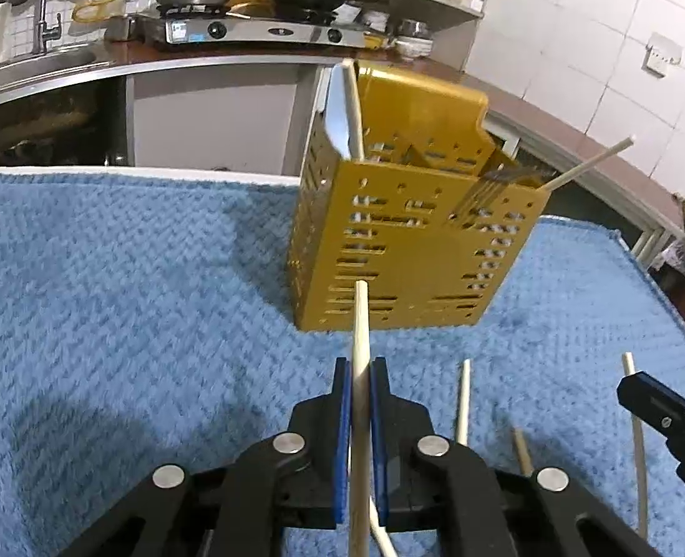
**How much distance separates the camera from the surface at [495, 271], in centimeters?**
Relative to the camera, the surface at [495, 271] sits at a depth of 26.8 centimeters.

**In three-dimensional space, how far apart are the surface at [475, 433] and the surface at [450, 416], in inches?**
The distance from the surface at [475, 433] to the surface at [450, 416] is 0.8 inches.

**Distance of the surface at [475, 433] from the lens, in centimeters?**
The surface at [475, 433] appears at a camera distance of 22.8 centimeters.

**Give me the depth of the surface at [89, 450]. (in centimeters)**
From where the picture was taken, the surface at [89, 450] is about 16.1 centimeters away.

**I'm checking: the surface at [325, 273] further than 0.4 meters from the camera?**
No

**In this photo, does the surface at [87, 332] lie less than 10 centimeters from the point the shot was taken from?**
No

